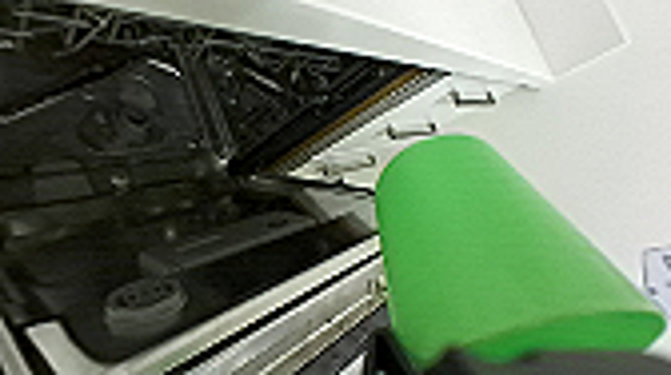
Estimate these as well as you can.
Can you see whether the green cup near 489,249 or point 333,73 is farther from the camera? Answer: It would be point 333,73.
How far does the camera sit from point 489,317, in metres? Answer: 0.114 m from the camera.
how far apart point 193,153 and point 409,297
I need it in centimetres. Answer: roughly 93.1 cm
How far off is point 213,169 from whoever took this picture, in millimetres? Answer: About 991 mm.
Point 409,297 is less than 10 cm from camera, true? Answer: no
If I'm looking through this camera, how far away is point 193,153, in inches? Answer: 38.0 in, roughly.
